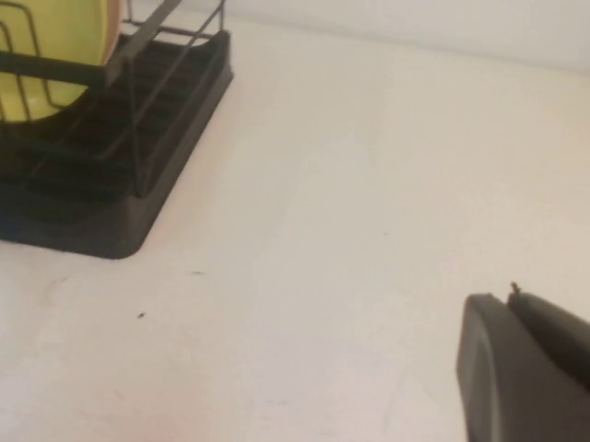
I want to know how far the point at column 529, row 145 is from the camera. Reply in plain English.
Roughly 21.1 inches.

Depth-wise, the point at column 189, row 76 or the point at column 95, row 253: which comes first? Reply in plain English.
The point at column 95, row 253 is nearer.

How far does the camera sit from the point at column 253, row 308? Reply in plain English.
Close to 13.6 inches.

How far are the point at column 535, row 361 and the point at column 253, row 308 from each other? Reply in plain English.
Roughly 10.6 inches in a straight line.

